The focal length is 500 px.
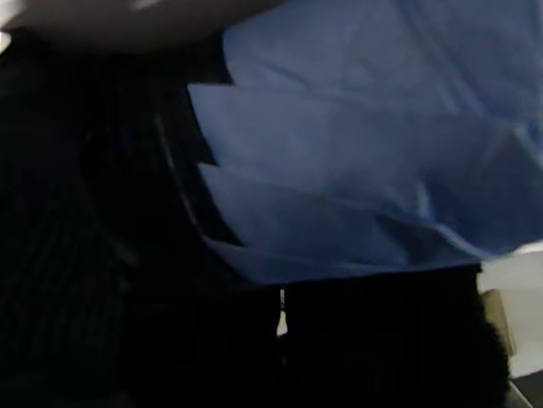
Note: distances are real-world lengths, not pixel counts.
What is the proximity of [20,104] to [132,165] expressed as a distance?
0.02 metres

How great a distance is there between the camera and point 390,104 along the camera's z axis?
0.08 metres

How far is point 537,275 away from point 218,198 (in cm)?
76.9

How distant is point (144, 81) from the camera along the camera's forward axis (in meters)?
0.09

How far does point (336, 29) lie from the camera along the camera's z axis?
8.0cm

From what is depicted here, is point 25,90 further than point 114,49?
No

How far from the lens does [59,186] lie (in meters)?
0.07

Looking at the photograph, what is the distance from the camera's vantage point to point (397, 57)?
0.08 metres

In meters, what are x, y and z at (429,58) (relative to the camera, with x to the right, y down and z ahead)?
(0.023, -0.022, 0.077)

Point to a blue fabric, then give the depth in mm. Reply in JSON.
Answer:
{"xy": [374, 109], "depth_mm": 81}

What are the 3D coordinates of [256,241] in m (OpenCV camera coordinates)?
(-0.003, 0.007, 0.095)

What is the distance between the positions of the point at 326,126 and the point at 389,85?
0.038ft

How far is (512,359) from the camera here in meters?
0.71

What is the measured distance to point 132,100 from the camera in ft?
0.30

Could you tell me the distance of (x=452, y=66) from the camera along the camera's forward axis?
0.251 feet

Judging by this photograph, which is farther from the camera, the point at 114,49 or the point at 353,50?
the point at 114,49
